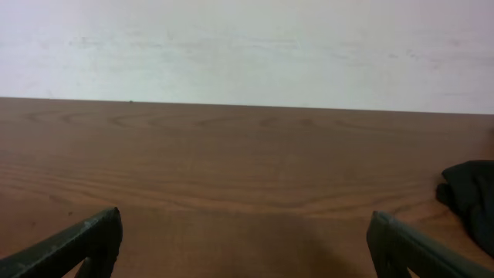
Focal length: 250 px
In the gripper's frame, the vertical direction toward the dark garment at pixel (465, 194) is down.
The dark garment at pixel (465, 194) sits 0.358 m from the gripper's fingertips.
